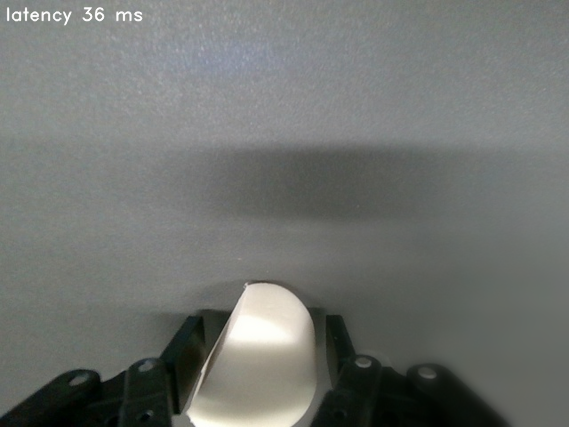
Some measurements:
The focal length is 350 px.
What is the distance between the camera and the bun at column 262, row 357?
5.1 in

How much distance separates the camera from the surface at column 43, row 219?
5.8 in

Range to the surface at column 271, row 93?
5.3 in

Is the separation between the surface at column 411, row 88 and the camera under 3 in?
No

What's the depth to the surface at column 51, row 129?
5.4 in

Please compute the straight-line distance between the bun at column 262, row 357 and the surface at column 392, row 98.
4.4 in

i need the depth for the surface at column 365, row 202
5.8 in

